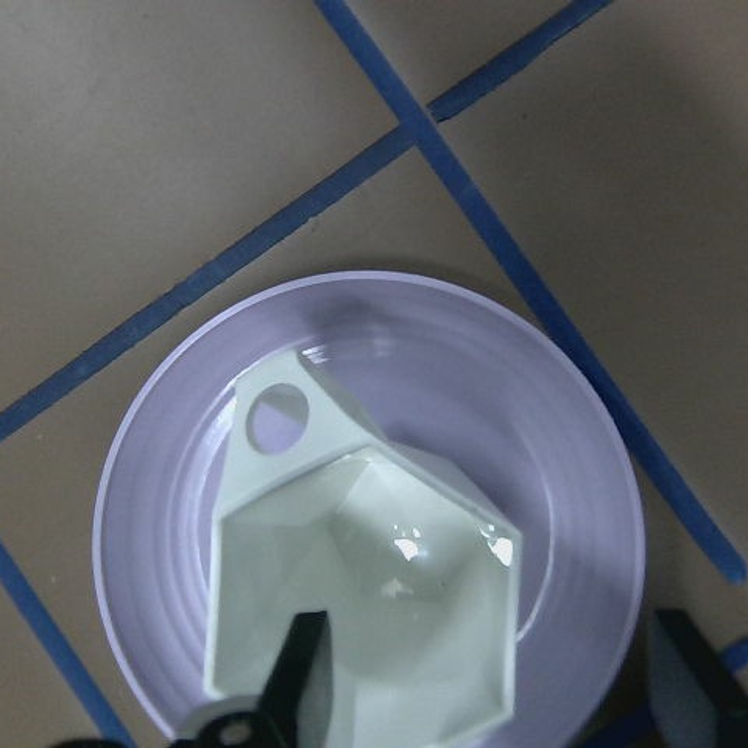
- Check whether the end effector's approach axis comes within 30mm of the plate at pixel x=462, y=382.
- No
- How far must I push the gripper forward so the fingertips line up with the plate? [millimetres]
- 121mm
